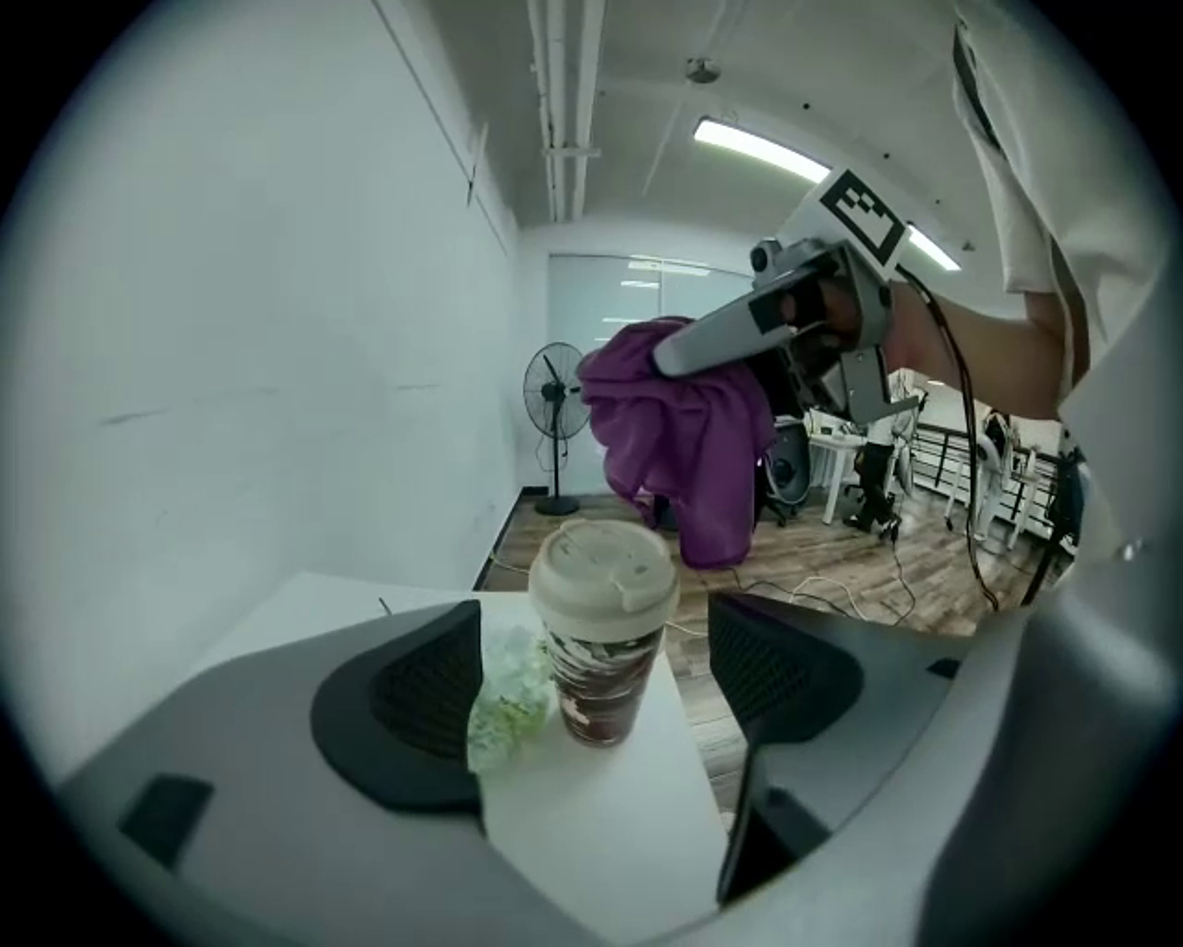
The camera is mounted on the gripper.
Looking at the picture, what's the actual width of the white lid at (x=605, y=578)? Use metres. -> approx. 0.08 m
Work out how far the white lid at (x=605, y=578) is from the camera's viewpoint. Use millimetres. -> approx. 136 mm
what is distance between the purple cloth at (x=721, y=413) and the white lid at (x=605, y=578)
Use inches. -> approx. 4 in
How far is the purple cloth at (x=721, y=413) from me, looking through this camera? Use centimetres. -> approx. 15 cm
